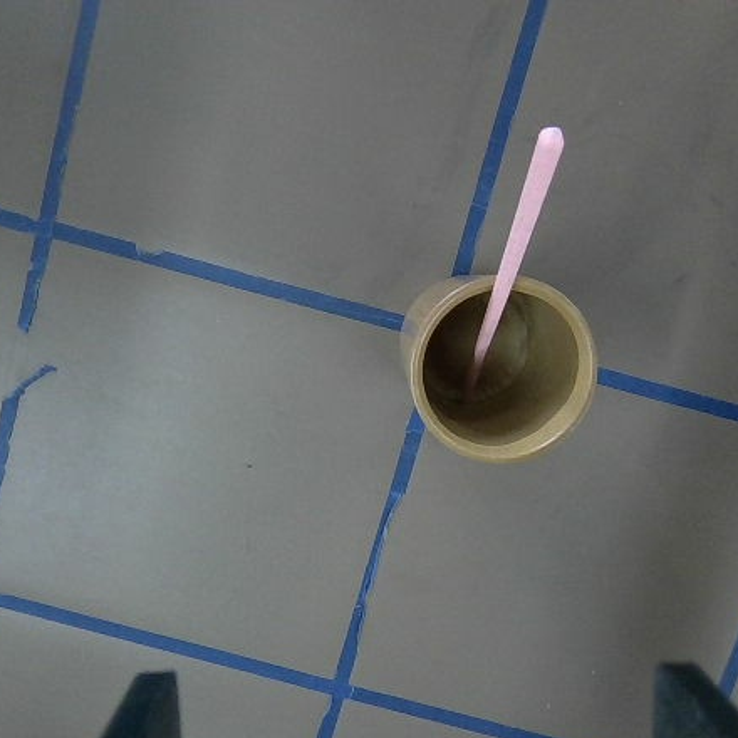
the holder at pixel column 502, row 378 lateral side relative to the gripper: Right.
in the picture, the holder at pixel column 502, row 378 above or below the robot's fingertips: Above.
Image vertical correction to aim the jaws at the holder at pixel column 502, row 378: Up.
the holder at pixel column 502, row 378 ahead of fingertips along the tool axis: 29.7 cm.
